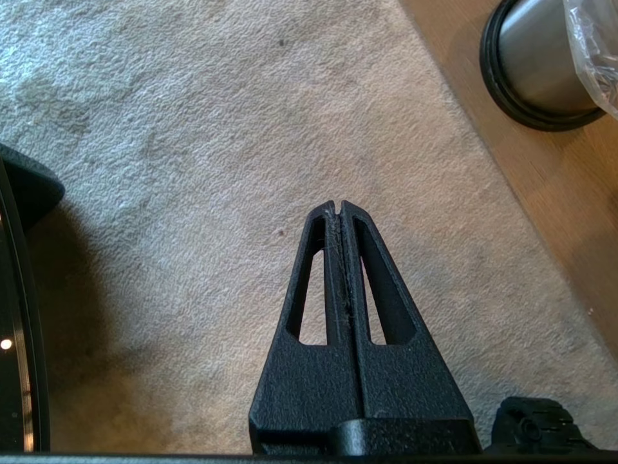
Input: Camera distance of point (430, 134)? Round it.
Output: 63 centimeters
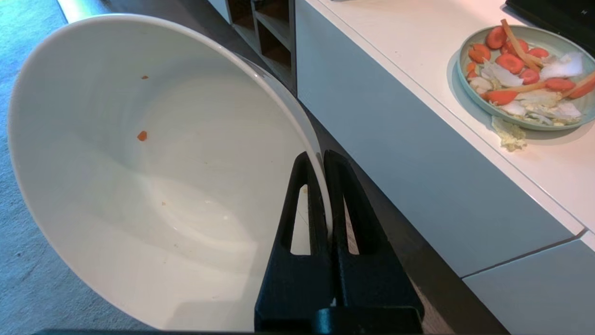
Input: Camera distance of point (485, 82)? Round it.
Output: 43 centimeters
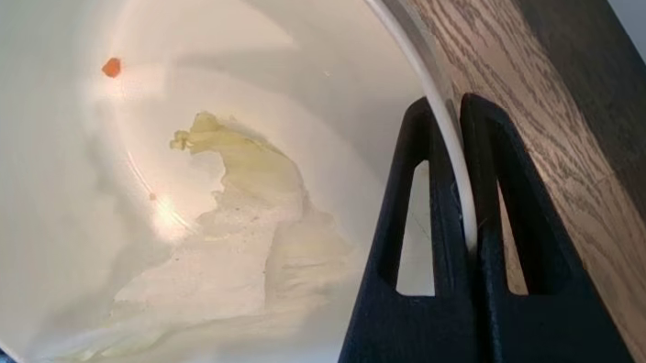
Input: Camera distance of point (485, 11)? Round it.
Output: 62 centimeters
